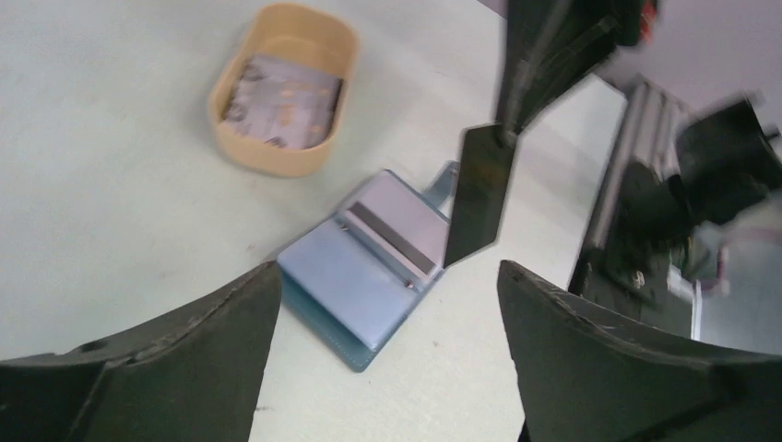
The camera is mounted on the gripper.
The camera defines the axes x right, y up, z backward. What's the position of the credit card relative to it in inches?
(1.9, 0.5, -8.7)
